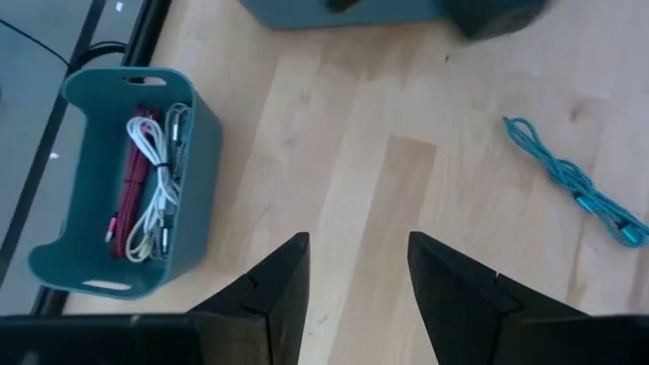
Distance from the fingertips to the small teal bin at pixel (x=73, y=263): 327 mm.
